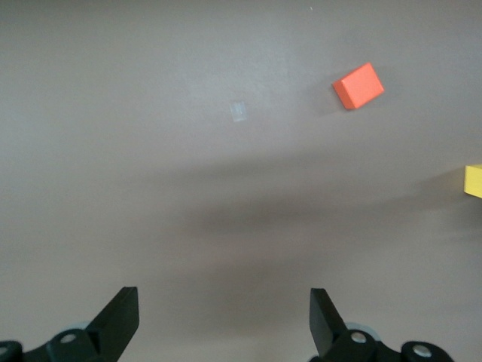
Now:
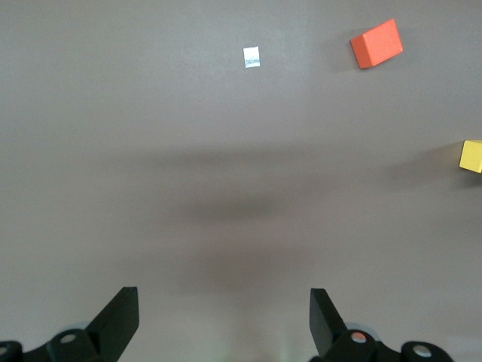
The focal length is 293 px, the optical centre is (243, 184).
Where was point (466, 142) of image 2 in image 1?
[467, 167]
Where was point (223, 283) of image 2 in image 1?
[235, 330]
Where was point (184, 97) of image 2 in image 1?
[178, 155]
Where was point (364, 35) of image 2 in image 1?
[345, 78]
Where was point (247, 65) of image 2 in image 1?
[235, 119]
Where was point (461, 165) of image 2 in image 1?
[466, 191]
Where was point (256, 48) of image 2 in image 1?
[241, 103]
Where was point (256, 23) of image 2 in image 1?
[239, 79]
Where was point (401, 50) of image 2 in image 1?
[382, 90]
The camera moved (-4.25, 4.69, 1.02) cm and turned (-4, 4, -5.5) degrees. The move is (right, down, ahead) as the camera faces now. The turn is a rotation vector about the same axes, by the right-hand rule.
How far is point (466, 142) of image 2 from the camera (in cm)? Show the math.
Match in image 1: (467, 167)
Lens distortion: small
Corrected for the turn = (467, 167) rotated by (4, -4, 5.5) degrees = (438, 167)
Parallax in x = 438 - 466 = -28 px
Pixels from centre = 438 - 243 = 195 px
Depth = (focal length × move right - pixels from centre × move ahead) / parallax = (293 × (-4.25) - 195 × 1.02) / (-28) = (-1245.25 - 198.9) / (-28) = -1444.15 / (-28) = 51.6 cm
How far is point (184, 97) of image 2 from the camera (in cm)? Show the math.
Match in image 1: (178, 155)
Lens distortion: small
Corrected for the turn = (178, 155) rotated by (4, -4, 5.5) degrees = (160, 126)
Parallax in y = 126 - 97 = 29 px
Pixels from centre = 126 - 184 = -58 px
Depth = (focal length × move down - pixels from centre × move ahead) / parallax = (293 × 4.69 - (-58) × 1.02) / 29 = (1374.17 - (-59.16)) / 29 = 1433.33 / 29 = 49.4 cm
